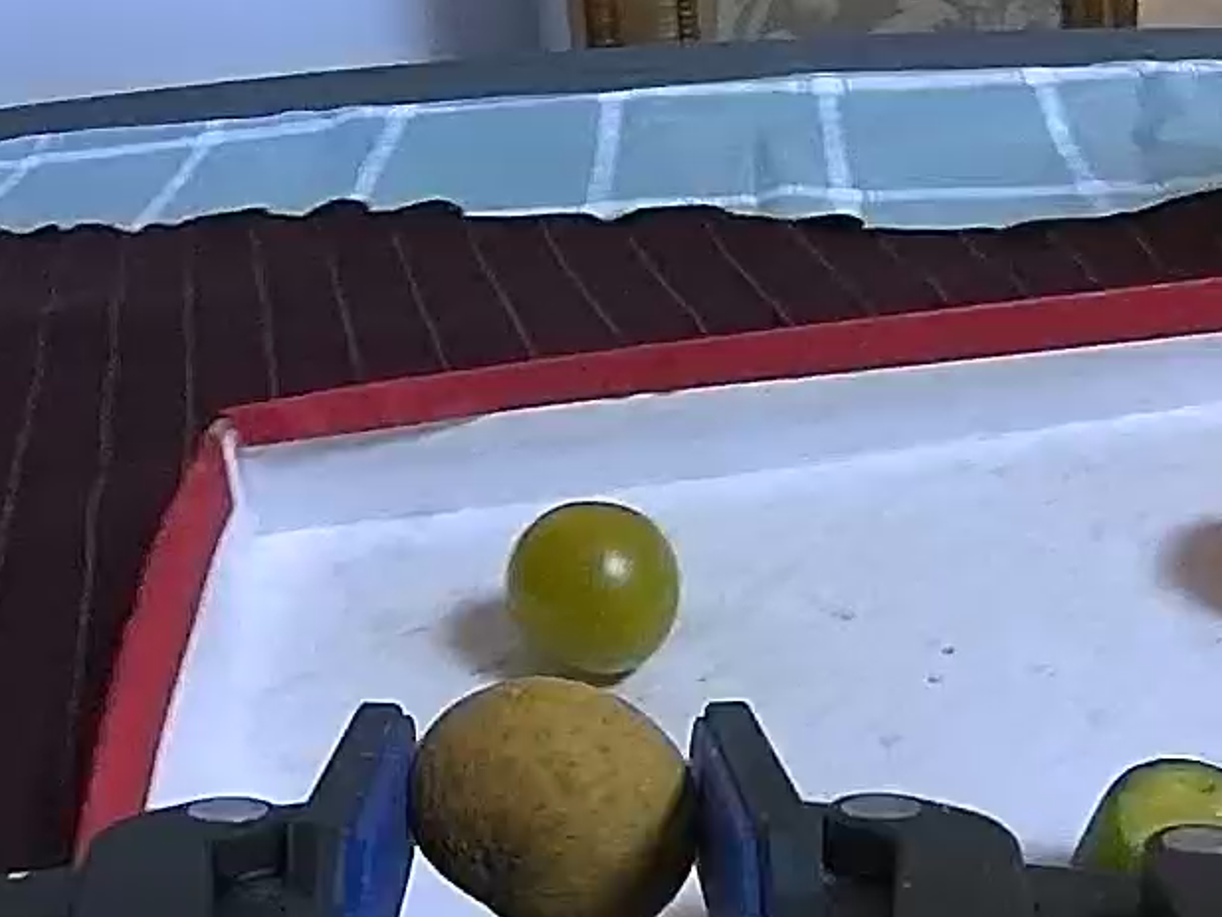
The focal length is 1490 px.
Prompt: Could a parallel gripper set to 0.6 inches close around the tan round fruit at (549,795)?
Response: no

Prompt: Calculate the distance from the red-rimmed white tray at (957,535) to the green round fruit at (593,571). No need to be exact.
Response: about 4 inches

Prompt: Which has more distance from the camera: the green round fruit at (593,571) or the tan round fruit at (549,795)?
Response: the green round fruit

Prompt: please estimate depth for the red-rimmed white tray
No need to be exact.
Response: about 13 inches

